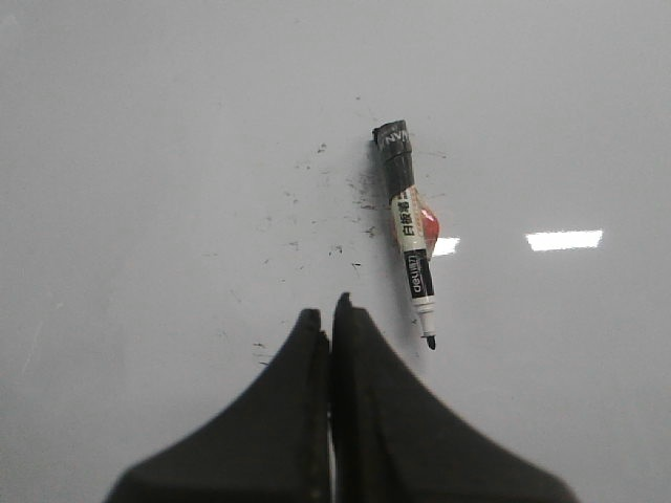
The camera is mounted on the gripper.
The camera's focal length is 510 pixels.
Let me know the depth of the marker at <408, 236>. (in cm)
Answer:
about 30.3 centimetres
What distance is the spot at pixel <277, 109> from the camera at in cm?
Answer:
about 34.7 centimetres
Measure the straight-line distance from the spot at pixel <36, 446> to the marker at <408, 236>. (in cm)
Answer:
about 27.4 centimetres
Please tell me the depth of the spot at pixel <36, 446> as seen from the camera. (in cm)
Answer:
about 33.4 centimetres
